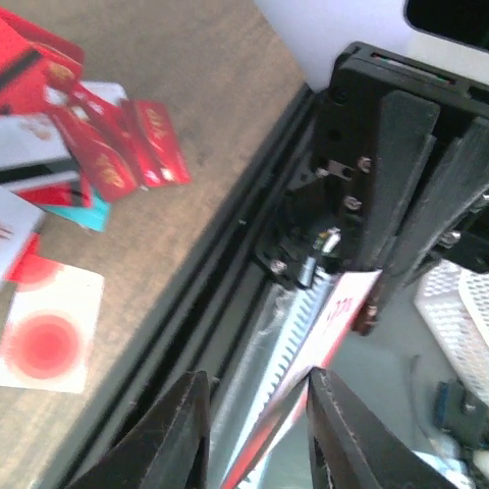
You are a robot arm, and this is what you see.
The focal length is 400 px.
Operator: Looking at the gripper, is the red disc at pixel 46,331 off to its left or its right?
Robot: Left.
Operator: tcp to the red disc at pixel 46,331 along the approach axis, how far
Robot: About 14.7cm.
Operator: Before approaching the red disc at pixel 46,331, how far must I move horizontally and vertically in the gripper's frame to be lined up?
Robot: 14.2cm to the left, then 9.2cm down.
